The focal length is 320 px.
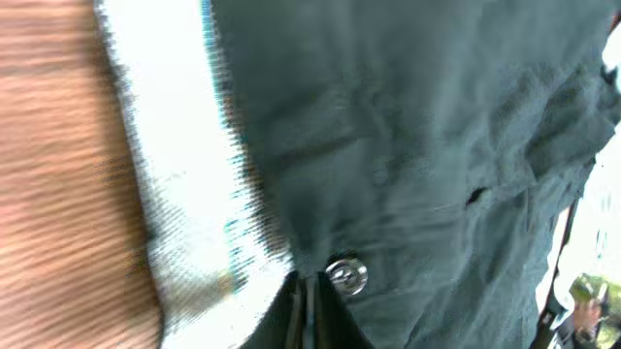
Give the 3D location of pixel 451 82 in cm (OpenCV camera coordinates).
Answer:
(7.1, -4.7, 15.9)

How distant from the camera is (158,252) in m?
0.087

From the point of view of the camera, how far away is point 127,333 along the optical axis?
87 mm

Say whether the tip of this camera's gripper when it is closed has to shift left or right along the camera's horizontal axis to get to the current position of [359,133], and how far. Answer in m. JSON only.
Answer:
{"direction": "right", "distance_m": 0.020}

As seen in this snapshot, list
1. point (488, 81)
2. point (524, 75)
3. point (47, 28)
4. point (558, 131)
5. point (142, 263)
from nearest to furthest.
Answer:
point (47, 28) → point (142, 263) → point (488, 81) → point (524, 75) → point (558, 131)

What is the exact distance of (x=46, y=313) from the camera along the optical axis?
0.075 meters

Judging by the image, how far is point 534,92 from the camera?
23.5 centimetres

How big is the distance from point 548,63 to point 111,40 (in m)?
0.288

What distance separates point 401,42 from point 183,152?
9.8 centimetres

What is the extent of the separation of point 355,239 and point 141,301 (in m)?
0.084

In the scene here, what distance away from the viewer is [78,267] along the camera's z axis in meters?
0.077

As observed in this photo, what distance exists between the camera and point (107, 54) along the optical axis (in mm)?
72

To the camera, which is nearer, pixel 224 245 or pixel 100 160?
pixel 100 160

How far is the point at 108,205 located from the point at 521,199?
297mm

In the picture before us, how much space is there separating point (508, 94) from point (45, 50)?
0.241 m

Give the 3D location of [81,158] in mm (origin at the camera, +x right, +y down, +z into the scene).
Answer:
(-54, -4, 73)

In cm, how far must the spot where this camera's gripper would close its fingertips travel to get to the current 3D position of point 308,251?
2.8

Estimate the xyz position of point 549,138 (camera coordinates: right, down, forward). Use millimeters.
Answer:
(212, -33, 277)

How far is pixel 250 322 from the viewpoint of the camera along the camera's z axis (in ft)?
0.368

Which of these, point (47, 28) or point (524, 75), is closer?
point (47, 28)

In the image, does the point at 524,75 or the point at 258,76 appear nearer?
the point at 258,76

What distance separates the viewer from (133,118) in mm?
76

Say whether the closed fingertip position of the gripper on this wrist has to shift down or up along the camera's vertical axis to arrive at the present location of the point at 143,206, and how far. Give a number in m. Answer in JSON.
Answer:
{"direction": "up", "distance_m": 0.026}

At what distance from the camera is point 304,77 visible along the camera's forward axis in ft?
0.343

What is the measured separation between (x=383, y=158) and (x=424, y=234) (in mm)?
53

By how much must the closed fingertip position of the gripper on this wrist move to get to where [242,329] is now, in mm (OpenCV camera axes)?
(-23, 20, 15)

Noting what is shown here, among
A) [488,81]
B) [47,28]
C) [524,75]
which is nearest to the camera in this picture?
[47,28]
